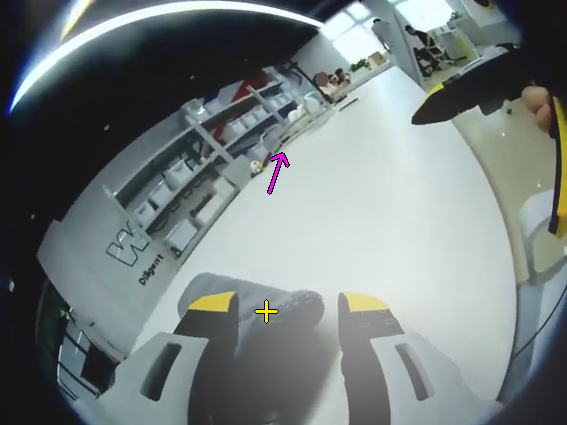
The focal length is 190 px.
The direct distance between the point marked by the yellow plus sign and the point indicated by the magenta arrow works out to 111.5 cm.
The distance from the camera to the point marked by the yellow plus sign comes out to 12.2 cm.
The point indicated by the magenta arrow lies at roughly 114.8 cm from the camera.
